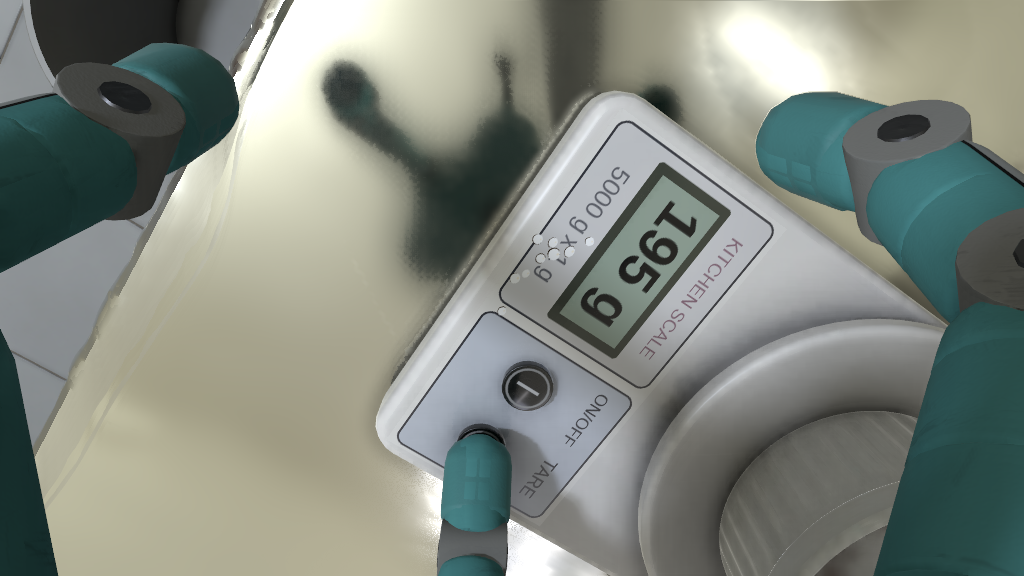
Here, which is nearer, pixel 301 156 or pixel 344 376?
pixel 301 156

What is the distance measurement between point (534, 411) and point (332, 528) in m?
0.11

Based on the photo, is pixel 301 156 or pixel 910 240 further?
pixel 301 156

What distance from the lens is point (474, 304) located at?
0.21m

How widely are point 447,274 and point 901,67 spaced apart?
0.534 ft

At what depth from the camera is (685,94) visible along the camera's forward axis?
0.21m

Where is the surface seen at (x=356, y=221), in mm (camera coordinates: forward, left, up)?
(221, 53, 23)

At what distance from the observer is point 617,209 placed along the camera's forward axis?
7.72 inches

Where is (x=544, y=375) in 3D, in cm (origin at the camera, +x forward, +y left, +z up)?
(21.0, -1.1, -2.8)

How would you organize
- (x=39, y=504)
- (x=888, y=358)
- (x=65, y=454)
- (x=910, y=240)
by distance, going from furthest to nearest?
(x=65, y=454), (x=888, y=358), (x=910, y=240), (x=39, y=504)

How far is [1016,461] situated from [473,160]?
0.571 feet

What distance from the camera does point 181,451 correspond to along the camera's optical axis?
0.815 ft

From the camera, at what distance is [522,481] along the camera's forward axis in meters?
0.23

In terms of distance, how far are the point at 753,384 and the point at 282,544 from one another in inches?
7.65

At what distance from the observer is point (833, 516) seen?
16.5 cm

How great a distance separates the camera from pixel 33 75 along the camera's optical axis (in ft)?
3.02

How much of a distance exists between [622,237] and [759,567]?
10.1 cm

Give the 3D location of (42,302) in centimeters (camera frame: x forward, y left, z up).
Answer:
(102.9, 74.7, -2.3)

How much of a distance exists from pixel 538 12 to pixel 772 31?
0.07 meters

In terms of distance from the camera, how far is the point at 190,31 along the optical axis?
901mm

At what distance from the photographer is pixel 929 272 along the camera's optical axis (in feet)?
0.32

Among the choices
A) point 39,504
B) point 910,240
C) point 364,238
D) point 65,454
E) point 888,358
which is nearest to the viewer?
point 39,504

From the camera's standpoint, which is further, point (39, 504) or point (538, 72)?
point (538, 72)
